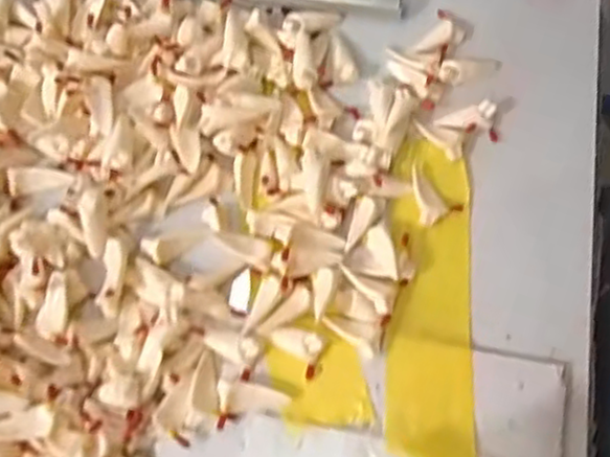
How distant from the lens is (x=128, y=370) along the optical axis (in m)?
0.172

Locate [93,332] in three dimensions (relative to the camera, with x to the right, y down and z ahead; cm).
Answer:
(-4.8, 2.4, 17.9)

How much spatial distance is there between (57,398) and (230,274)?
46mm

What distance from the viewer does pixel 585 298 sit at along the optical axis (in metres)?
0.174

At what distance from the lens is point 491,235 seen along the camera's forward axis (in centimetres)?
17.9

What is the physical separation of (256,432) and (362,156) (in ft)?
0.226

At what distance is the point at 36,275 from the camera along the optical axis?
0.178m

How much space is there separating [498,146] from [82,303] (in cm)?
10.9

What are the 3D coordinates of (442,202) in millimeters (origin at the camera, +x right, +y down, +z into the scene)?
(35, -7, 181)

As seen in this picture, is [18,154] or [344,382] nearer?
[344,382]

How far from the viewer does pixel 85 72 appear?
19.3 centimetres

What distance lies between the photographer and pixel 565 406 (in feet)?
0.538

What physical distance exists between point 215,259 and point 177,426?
0.040 metres

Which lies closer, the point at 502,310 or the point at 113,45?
the point at 502,310

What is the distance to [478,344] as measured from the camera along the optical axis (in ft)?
0.559

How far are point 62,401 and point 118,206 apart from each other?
0.047 metres

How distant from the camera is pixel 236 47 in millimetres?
192

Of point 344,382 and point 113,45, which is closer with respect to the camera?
point 344,382

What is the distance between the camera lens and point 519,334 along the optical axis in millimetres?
172

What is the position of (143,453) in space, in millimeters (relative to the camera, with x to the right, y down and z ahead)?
(-35, 50, 171)

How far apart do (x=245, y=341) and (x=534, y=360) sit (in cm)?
6.7
